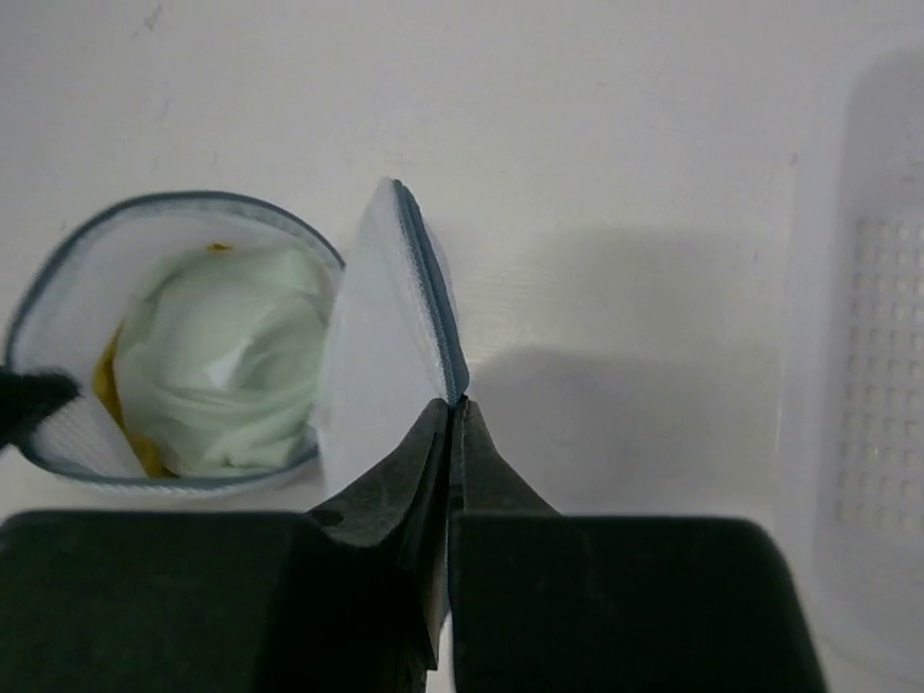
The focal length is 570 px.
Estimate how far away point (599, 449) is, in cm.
33.8
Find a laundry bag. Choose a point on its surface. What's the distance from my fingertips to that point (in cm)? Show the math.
Where the fingertips would meet: at (453, 414), depth ≈ 14.9 cm
Laundry bag: at (68, 340), depth ≈ 27.9 cm
Forward = object depth - fingertip depth = 27.9 - 14.9 = 13.0 cm
Right of the fingertips ≈ -19.6 cm
Down from the fingertips ≈ -2.0 cm
Distance = sqrt(forward^2 + right^2 + down^2) = sqrt(13.0^2 + (-19.6)^2 + (-2.0)^2) = 23.6 cm
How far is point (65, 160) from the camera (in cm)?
52.8
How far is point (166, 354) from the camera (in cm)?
31.0
